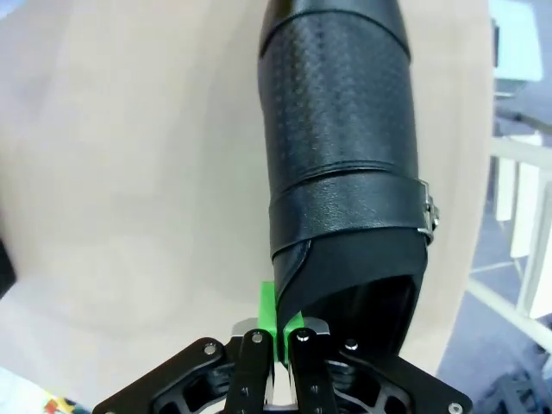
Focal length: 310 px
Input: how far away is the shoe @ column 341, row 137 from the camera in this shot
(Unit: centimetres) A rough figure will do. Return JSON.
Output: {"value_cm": 11}
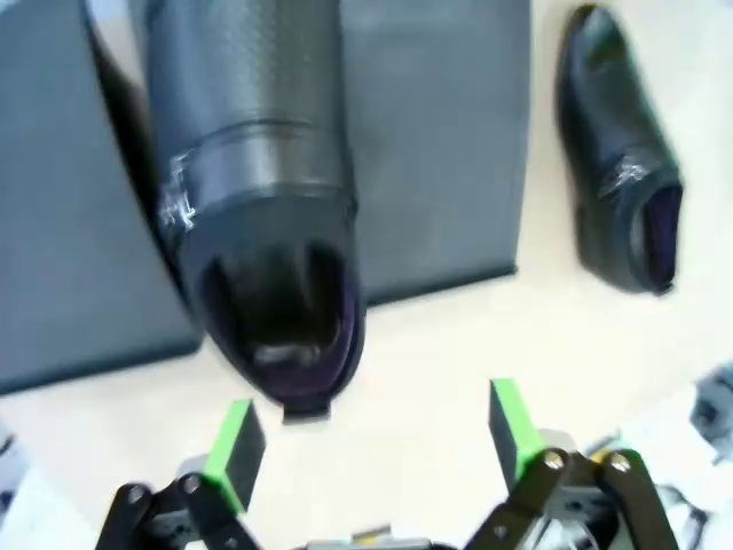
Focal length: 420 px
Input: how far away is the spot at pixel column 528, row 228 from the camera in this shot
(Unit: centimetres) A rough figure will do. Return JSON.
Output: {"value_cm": 36}
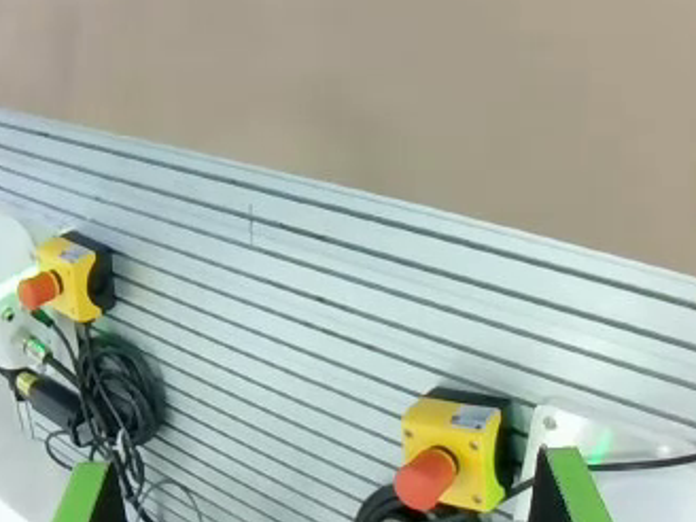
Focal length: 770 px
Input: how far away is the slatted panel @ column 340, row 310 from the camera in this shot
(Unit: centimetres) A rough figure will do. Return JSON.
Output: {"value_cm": 68}
